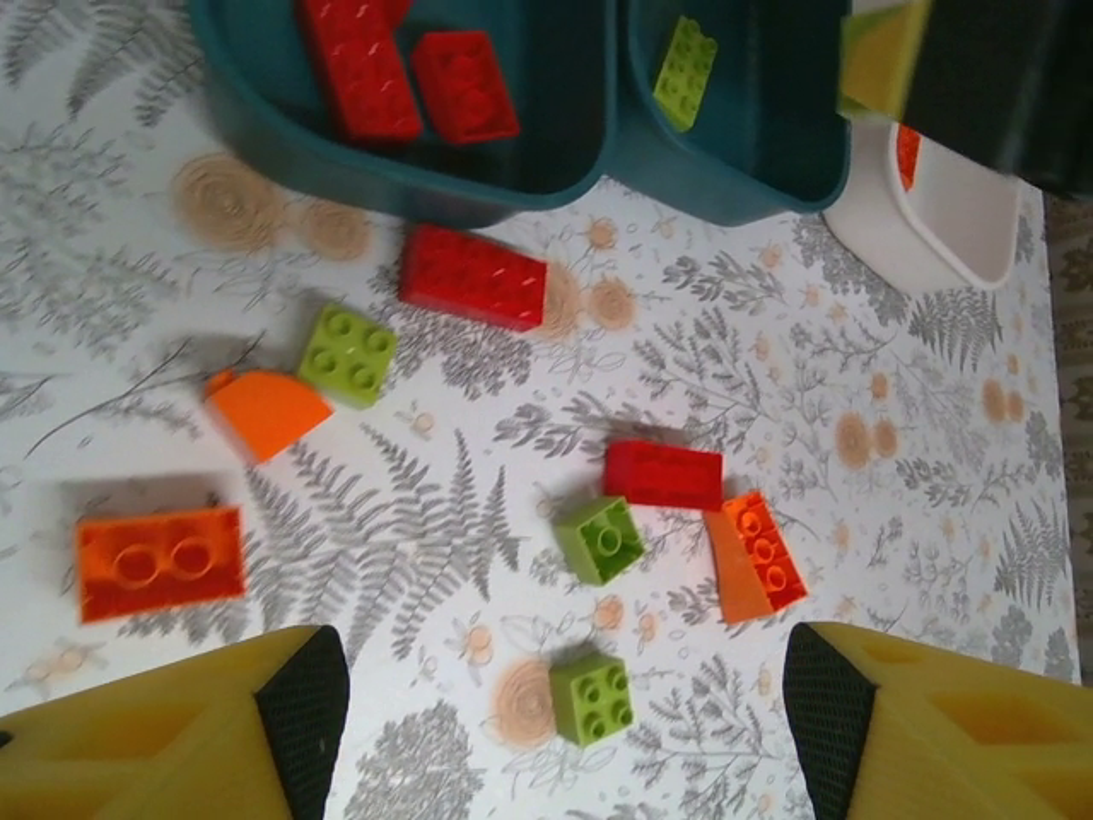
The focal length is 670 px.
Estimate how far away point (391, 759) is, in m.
0.272
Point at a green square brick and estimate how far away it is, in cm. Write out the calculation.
Location: (350, 349)
Edge pixels: (333, 393), (365, 317)
Span in the image = √((365 − 333)² + (393 − 317)²) = 82 px
Physical span ≈ 3.3 cm
Distance from the camera = focal length × physical span ÷ span in the image = 670 × 3.3 ÷ 82 = 27.0 cm
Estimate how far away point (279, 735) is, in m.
0.074
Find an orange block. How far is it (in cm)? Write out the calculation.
Location: (157, 562)
Edge pixels: (155, 515), (164, 607)
Span in the image = √((164 − 155)² + (607 − 515)²) = 92 px
Physical span ≈ 3.0 cm
Distance from the camera = focal length × physical span ÷ span in the image = 670 × 3.0 ÷ 92 = 21.8 cm
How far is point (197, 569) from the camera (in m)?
0.223
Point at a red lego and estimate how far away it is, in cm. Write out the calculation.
Location: (461, 274)
Edge pixels: (404, 260), (543, 294)
Span in the image = √((543 − 404)² + (294 − 260)²) = 143 px
Physical span ≈ 6.6 cm
Distance from the camera = focal length × physical span ÷ span in the image = 670 × 6.6 ÷ 143 = 30.9 cm
